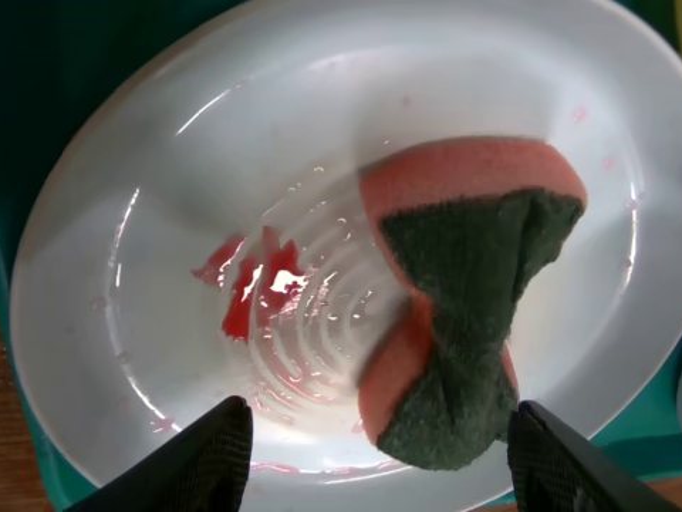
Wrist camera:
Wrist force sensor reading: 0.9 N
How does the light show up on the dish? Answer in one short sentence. It makes bright, shiny reflections on the glossy surface.
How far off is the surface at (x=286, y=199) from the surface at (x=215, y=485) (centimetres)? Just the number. 6.6
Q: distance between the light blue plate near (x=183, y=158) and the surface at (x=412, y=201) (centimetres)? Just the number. 5.3
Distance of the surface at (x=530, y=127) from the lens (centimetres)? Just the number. 11.8
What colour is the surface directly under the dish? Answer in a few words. Green, with wood at the corners.
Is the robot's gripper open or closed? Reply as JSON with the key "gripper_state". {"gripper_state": "open"}
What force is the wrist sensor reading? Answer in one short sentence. The wrist force sensor reads 0.9 N.
